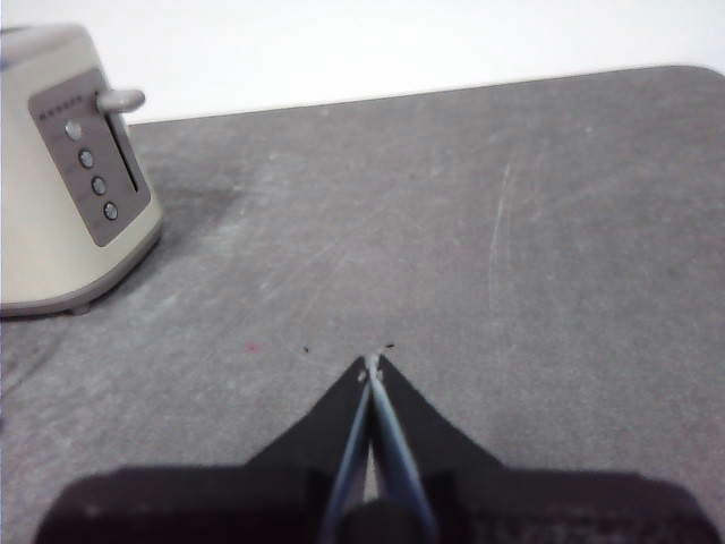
range to the lever at 119,101 = 14 inches
camera distance difference the spot at 11,306 vs the spot at 412,411 = 11 inches
true distance the spot at 325,279 to the lever at 119,101 = 8 inches
